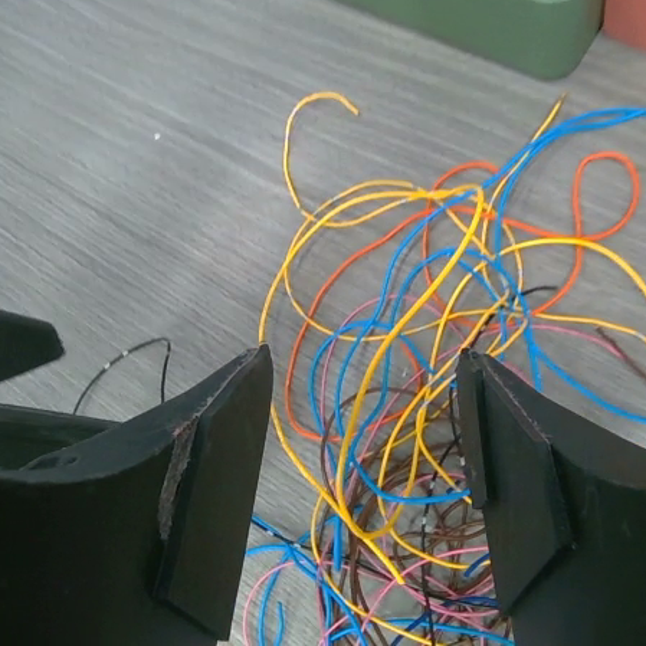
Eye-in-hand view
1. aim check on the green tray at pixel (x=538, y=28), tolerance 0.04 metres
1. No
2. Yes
1
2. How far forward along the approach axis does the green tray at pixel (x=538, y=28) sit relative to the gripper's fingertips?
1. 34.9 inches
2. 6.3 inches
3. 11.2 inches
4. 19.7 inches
2
